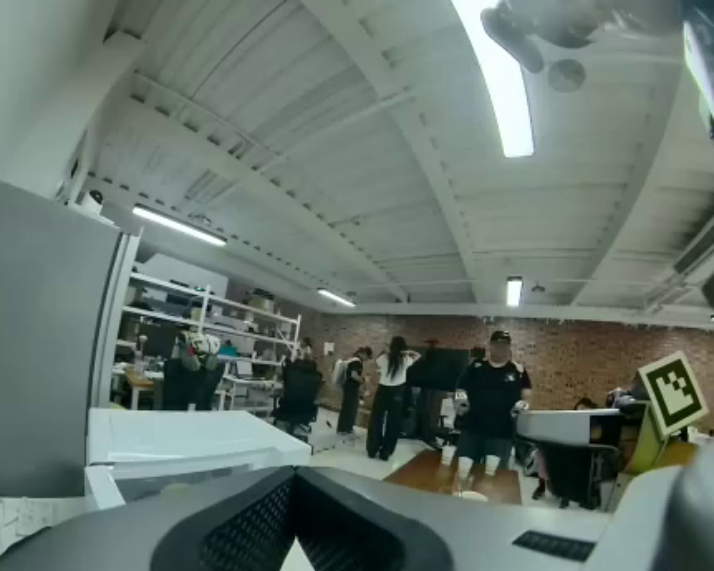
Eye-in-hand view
Seen from the camera, the microwave near (184,441) lies at a depth of 0.34 metres.
In this photo, of pixel (244,108) and pixel (216,207), the more distant one is pixel (216,207).
The depth of pixel (212,116) is 1.64 metres.
Comparing how far pixel (255,240) and pixel (294,325) are from the camera, the nearer is pixel (255,240).
The distance from the camera to pixel (259,371) minus the distance to pixel (446,163) comes out to 1.94 metres.
distance from the microwave near (184,441) to pixel (446,163) is roughly 2.44 metres
